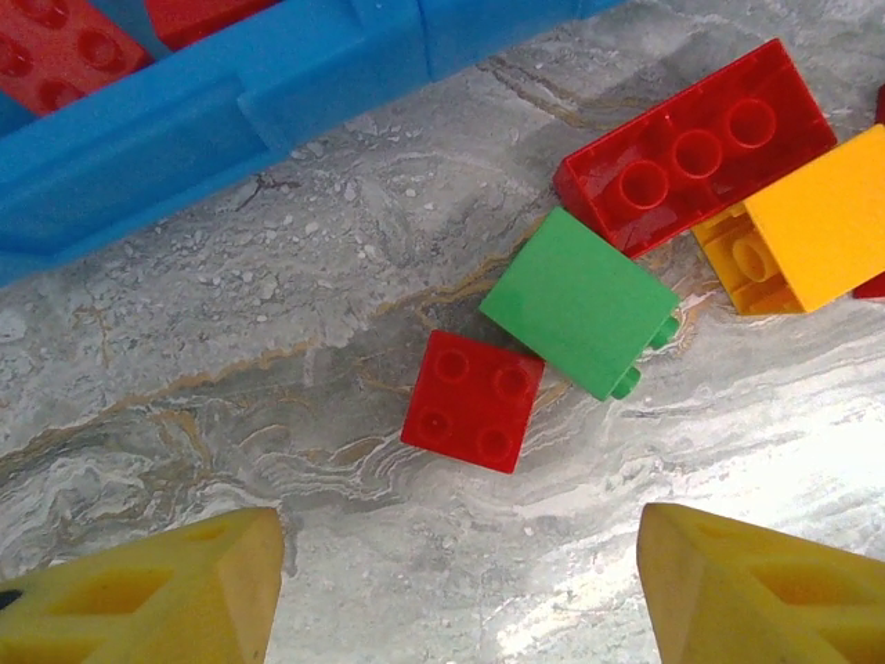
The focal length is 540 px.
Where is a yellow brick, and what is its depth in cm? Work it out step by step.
Position in the image: (804, 241)
Opposite edges: (786, 175), (849, 287)
Apparent size = sqrt((849 - 786)^2 + (287 - 175)^2) = 129 px
Real size: about 3.1 cm
Distance = focal length * real size / apparent size = 540 * 3.1 / 129 = 13.0 cm
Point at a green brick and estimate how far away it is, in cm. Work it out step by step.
Position in the image: (573, 298)
Opposite edges: (516, 256), (642, 350)
Apparent size = sqrt((642 - 516)^2 + (350 - 256)^2) = 157 px
Real size: about 3.8 cm
Distance = focal length * real size / apparent size = 540 * 3.8 / 157 = 13.1 cm
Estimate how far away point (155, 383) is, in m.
0.166
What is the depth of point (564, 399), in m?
0.162
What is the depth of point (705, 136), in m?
0.139
